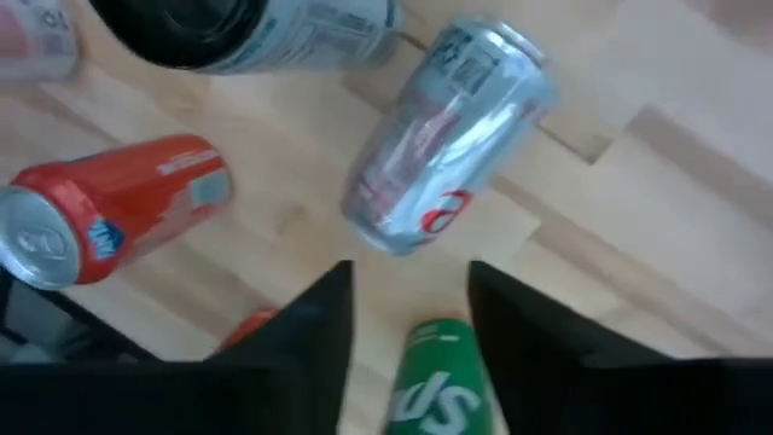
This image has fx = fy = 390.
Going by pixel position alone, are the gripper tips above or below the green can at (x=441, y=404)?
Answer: above
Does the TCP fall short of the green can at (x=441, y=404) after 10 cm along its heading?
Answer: no
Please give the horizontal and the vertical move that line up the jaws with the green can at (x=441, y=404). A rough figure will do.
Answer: right: 2 cm; down: 11 cm
